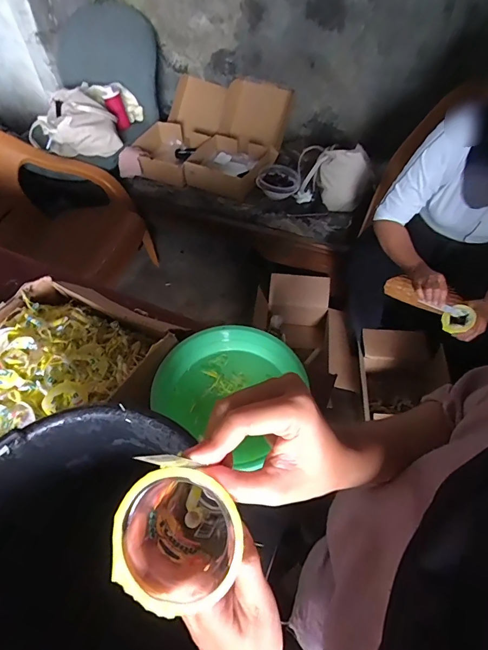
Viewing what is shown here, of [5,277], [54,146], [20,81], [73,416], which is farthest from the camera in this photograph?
[20,81]

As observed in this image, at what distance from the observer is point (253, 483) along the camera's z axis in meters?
0.214

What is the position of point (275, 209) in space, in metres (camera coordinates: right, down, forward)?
(0.118, -0.440, 1.429)

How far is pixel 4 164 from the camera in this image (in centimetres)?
134.9

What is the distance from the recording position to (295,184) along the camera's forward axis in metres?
1.468

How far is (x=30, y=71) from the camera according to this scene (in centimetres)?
187.0

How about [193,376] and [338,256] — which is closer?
[193,376]

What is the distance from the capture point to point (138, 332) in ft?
2.136

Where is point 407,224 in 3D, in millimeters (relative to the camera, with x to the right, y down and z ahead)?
(489, -302, 1130)

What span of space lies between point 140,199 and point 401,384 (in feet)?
4.128

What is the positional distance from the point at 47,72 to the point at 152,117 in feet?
2.095

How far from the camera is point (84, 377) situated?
1.866 feet

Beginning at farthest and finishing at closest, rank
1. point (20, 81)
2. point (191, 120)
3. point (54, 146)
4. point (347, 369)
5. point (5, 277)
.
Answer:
point (20, 81) > point (191, 120) > point (54, 146) > point (347, 369) > point (5, 277)

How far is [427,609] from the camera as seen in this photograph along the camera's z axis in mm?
197

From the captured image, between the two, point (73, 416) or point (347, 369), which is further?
point (347, 369)

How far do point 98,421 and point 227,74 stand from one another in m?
1.696

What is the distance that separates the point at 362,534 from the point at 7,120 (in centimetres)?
273.9

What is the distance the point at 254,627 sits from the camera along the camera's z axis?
21.4 cm

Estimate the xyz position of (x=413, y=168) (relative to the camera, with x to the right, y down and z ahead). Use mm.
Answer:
(466, -430, 1036)

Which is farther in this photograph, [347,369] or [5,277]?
[347,369]

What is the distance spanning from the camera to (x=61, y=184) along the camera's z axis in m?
1.512

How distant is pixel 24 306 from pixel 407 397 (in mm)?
1229

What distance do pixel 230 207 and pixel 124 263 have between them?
0.510m
